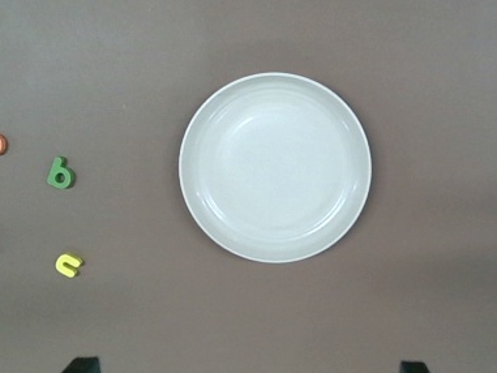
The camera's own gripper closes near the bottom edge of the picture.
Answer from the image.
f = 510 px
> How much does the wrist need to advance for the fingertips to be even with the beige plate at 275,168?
0.384 m
